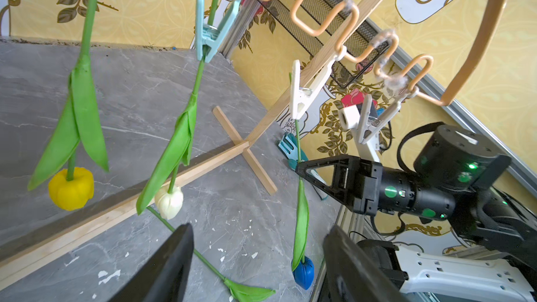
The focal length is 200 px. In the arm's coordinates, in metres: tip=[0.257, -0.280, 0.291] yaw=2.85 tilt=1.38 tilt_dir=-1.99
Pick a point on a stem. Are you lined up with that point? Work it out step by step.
Stem: at (207, 262)
Going straight down, the gripper lands: below the image
Offset right in the image: about 0.093 m
Offset up in the image: about 0.074 m
Image right, in the arm's axes = (cos(yaw), sin(yaw)) = (cos(2.85), sin(2.85)) = (-0.958, 0.287)
Image up, in the arm's axes = (-sin(yaw), cos(yaw)) = (-0.287, -0.958)
Move = offset right * image right + offset up * image up = 0.093 * (-0.958, 0.287) + 0.074 * (-0.287, -0.958) = (-0.110, -0.044) m
Goal = tip + move = (0.257, -0.280) + (-0.110, -0.044) = (0.147, -0.324) m
Length of the move = sqrt((-0.110)^2 + (-0.044)^2) = 0.118 m
Lined up (within 0.02 m)? 0.118 >= 0.02, so no
